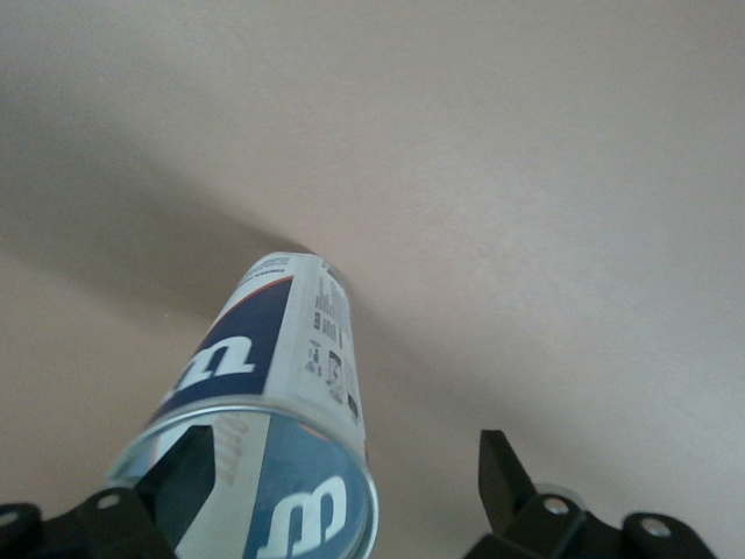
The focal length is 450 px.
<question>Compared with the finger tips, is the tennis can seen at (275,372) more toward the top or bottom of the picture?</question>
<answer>top</answer>
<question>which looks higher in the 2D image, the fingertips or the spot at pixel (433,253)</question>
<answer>the spot at pixel (433,253)</answer>
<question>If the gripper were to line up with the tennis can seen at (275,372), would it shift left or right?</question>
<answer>left</answer>
